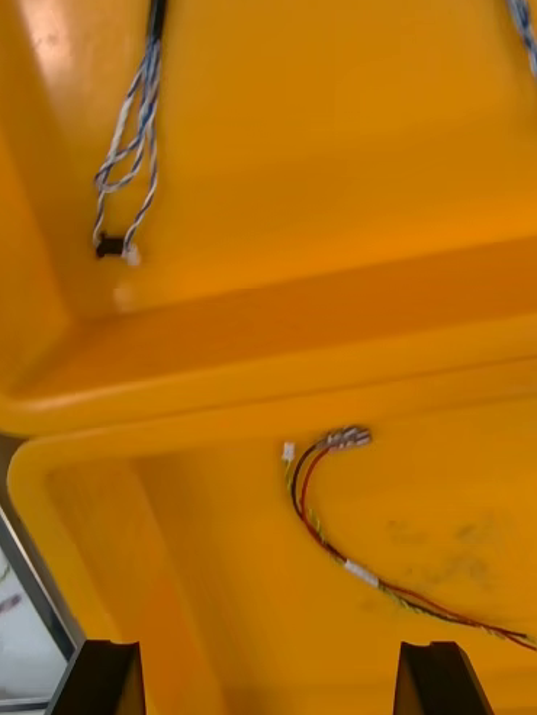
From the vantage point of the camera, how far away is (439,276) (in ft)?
0.722

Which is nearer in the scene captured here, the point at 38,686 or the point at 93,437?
the point at 93,437

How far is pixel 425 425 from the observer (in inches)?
10.61

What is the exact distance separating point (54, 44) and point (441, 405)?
190 millimetres

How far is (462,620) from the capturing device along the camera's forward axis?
0.322 metres

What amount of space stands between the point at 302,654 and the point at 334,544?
0.094 meters

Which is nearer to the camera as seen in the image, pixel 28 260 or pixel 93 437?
pixel 93 437

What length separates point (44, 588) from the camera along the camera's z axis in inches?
11.49

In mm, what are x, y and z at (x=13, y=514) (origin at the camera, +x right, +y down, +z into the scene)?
(-124, 77, 276)

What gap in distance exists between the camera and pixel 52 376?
21.6 cm

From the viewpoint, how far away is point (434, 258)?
0.769 ft

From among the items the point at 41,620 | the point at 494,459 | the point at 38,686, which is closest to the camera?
the point at 494,459

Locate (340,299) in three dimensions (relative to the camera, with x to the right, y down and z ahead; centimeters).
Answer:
(2.8, -2.2, 22.1)

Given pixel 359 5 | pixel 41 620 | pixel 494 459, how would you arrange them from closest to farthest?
pixel 359 5, pixel 494 459, pixel 41 620

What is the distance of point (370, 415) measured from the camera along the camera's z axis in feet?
0.646

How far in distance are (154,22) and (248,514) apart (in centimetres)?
22.3

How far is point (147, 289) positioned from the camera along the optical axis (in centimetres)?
25.0

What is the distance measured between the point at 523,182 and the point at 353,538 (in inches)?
7.50

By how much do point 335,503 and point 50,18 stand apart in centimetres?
24.2

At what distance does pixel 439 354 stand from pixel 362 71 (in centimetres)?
10.7

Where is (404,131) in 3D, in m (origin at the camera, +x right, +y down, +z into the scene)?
(0.051, -0.085, 0.217)

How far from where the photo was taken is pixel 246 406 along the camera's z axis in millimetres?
198

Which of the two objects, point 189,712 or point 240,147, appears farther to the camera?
point 189,712
